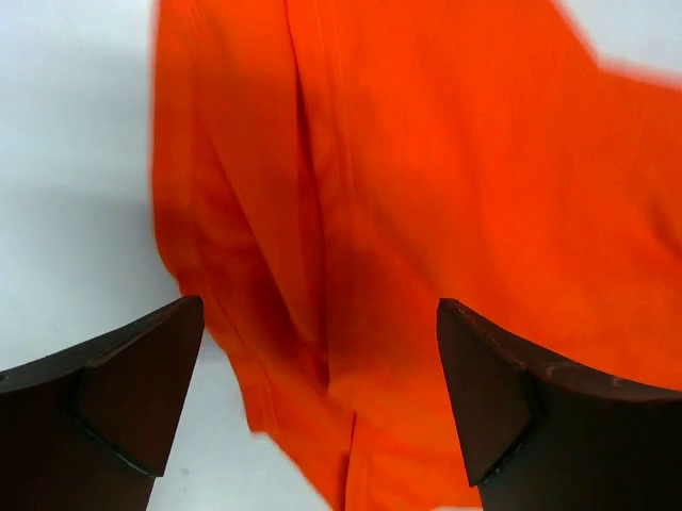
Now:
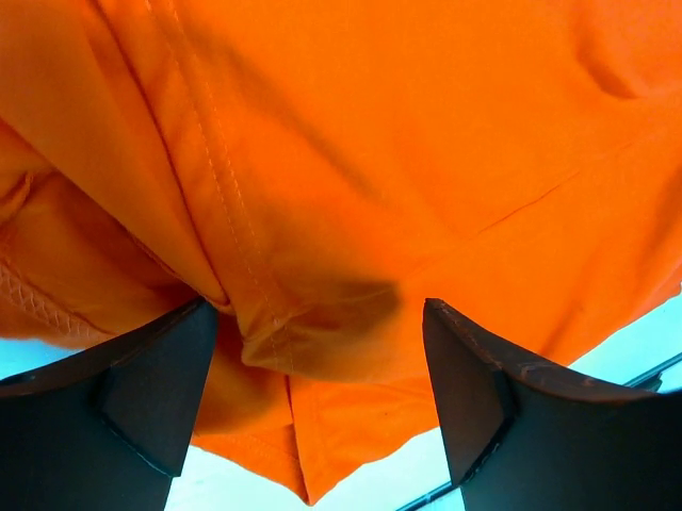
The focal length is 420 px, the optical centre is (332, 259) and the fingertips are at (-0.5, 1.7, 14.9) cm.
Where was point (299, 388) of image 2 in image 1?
[361, 428]
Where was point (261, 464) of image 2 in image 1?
[321, 481]
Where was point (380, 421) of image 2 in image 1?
[419, 479]
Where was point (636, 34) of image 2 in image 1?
out of view
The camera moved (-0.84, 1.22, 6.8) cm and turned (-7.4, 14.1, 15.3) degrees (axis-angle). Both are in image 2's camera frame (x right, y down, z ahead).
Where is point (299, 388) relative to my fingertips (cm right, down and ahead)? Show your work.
In image 1: (361, 428)
Lens distortion: small, but there's too little parallax to triangulate reliably
Depth by eye ≈ 19.3 cm
Right of the camera = (x - centre x) * depth / focal length = (299 - 332) * 19.3 / 420 = -1.5 cm
Down from the camera = (y - centre y) * depth / focal length = (388 - 259) * 19.3 / 420 = 5.9 cm
From the fingertips = (right, down, depth) - fingertips = (-1.5, 5.9, 19.3) - (-0.5, 1.7, 14.9) = (-1.0, 4.2, 4.4) cm
Would closing now pinch that exact spot? no
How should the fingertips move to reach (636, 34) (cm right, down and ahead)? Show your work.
In image 1: out of view, so can't triangulate
Depth by eye ≈ 20.1 cm
Right of the camera ≈ 14.7 cm
Down from the camera ≈ -10.9 cm
From the fingertips = (right, down, depth) - fingertips = (14.7, -10.9, 20.1) - (-0.5, 1.7, 14.9) = (15.2, -12.6, 5.2) cm
Would closing now pinch that exact spot? no
